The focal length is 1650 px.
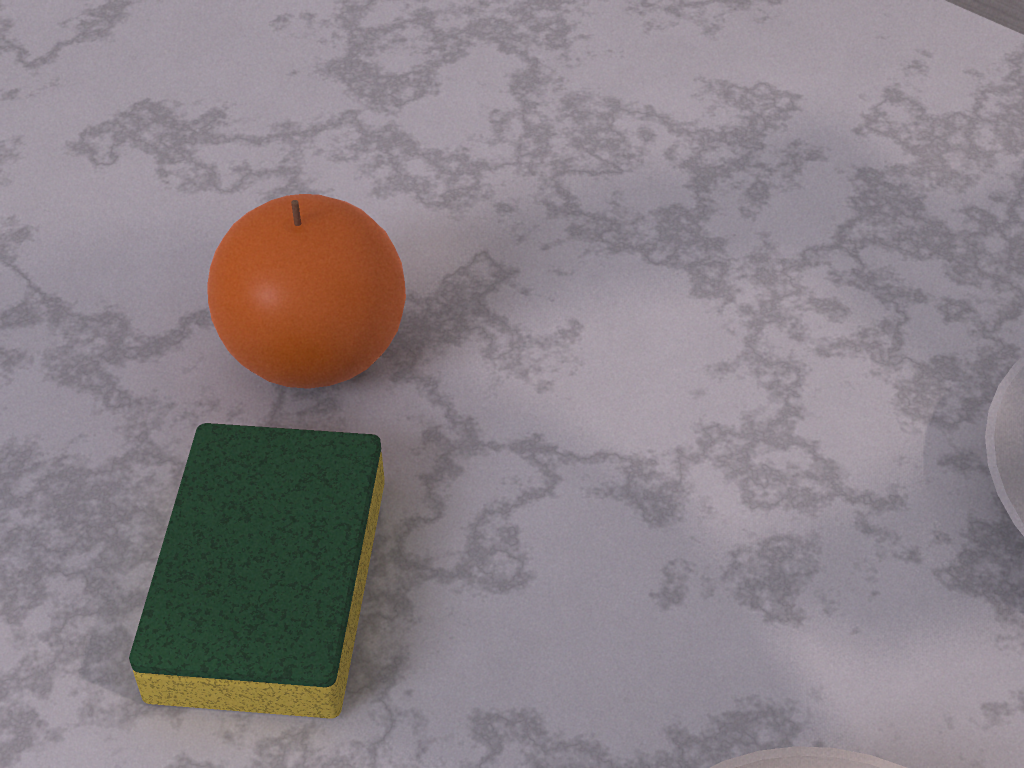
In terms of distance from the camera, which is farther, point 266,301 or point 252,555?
point 266,301

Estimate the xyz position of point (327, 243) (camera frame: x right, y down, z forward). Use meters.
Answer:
(-0.065, -0.049, 0.582)

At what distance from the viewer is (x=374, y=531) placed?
57.3cm

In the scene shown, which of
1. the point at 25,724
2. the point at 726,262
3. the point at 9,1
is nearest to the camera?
the point at 25,724

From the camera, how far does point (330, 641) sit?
51.7 centimetres

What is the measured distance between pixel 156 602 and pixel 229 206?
22.0 centimetres

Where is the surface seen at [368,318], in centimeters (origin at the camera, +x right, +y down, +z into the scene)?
(-5.1, -2.3, 58.7)

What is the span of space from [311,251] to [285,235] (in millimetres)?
12

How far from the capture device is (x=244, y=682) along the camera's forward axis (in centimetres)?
51.6

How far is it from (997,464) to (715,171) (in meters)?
0.20

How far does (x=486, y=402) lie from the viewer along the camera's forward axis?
618 millimetres

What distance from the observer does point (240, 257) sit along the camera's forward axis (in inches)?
22.98

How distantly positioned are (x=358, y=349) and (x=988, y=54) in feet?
1.15

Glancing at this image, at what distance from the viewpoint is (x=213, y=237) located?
681 mm

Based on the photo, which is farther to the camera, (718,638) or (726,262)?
(726,262)

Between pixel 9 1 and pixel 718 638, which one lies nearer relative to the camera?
pixel 718 638

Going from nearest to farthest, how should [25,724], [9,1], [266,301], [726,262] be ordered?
[25,724] < [266,301] < [726,262] < [9,1]

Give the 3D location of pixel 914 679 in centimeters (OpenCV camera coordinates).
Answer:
(13.0, 9.6, 53.6)

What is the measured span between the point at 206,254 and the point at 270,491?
15.2cm

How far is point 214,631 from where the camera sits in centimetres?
52.0

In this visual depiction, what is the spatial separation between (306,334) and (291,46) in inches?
9.32

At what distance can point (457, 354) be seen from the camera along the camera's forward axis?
635 mm

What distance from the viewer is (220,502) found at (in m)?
0.56
